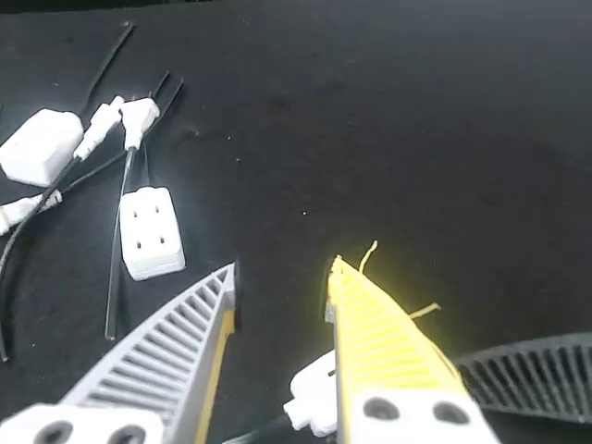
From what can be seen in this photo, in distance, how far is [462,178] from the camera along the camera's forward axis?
0.31 m

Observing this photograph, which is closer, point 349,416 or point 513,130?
point 349,416

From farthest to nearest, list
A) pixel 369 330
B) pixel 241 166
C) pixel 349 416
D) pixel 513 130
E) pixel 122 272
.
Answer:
pixel 513 130 > pixel 241 166 > pixel 122 272 > pixel 369 330 > pixel 349 416

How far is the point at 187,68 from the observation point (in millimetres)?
379

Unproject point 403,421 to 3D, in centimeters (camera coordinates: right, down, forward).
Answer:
(2.0, 3.5, 7.3)

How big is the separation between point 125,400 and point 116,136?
0.855 feet

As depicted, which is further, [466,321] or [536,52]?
[536,52]

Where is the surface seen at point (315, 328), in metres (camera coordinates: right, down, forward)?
(0.017, 0.063, 0.233)

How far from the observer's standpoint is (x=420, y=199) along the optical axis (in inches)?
11.77

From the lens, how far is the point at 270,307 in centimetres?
23.8

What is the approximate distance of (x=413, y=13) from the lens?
0.46 meters

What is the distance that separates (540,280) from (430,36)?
0.28 metres

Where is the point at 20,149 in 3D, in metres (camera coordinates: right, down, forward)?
(-0.161, -0.040, 0.258)

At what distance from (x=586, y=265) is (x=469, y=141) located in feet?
0.41

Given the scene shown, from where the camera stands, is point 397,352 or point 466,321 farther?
point 466,321

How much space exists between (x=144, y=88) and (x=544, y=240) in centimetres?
32.4

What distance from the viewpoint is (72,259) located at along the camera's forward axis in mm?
242

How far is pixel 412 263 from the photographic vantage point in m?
0.26

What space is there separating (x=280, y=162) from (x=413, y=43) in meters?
0.22

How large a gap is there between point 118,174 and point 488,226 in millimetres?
253

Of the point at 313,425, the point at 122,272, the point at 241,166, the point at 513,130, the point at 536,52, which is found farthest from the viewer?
the point at 536,52

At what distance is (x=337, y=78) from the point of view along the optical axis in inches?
15.10

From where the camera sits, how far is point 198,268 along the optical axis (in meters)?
0.24
